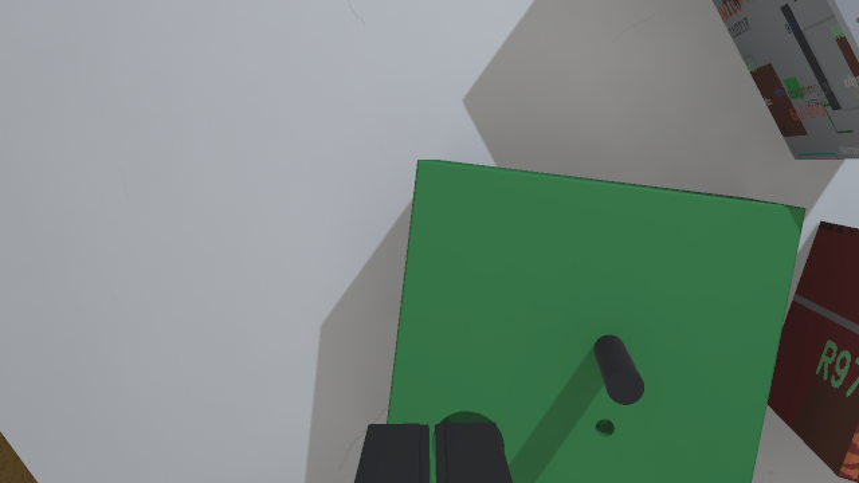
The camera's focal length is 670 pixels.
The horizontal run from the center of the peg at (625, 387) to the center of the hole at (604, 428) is 0.8 inches.
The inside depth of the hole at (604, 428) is 0.3 inches.
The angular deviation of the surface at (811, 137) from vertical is 0 degrees.
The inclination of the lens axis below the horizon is 79 degrees.
